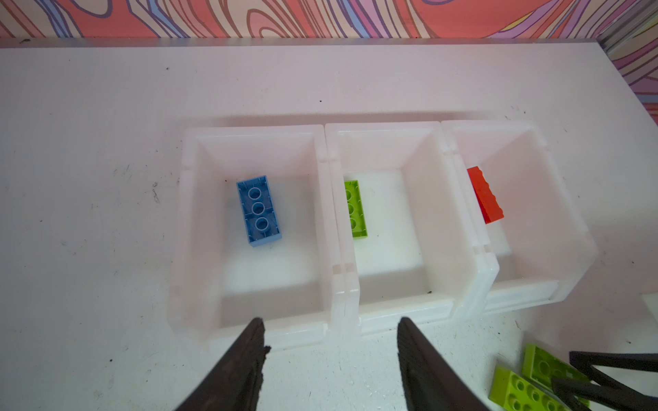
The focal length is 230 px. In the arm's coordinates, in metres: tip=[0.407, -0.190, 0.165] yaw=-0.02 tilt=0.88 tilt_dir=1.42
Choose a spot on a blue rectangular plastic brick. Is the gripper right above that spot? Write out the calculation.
Blue rectangular plastic brick: pixel (261, 224)
Going straight down, the gripper lands at: (309, 320)
Gap right in the picture ≈ -0.049 m
Gap up in the picture ≈ 0.082 m
Picture right, in the arm's axes = (cos(yaw), sin(yaw)) = (cos(-0.02), sin(-0.02)) = (1.000, -0.020)
Picture up, in the arm's axes = (-sin(yaw), cos(yaw)) = (0.020, 1.000)
Move = gap right · picture right + gap up · picture up = -0.049 · (1.000, -0.020) + 0.082 · (0.020, 1.000) = (-0.047, 0.083) m
Target = tip + move = (0.407, -0.190) + (-0.047, 0.083) = (0.360, -0.107) m
Distance to move = √((-0.047)² + 0.083²) = 0.095 m
Lined up (within 0.02 m)? 0.095 ≥ 0.02, so no
